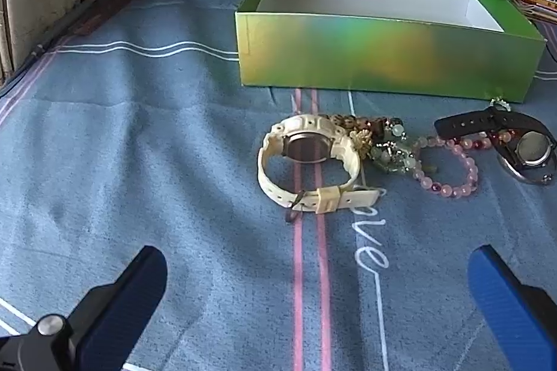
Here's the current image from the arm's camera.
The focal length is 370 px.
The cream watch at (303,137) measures 2.5 inches across.
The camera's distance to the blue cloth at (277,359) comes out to 6.3 inches.
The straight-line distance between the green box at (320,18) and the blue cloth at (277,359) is 9.3 inches.
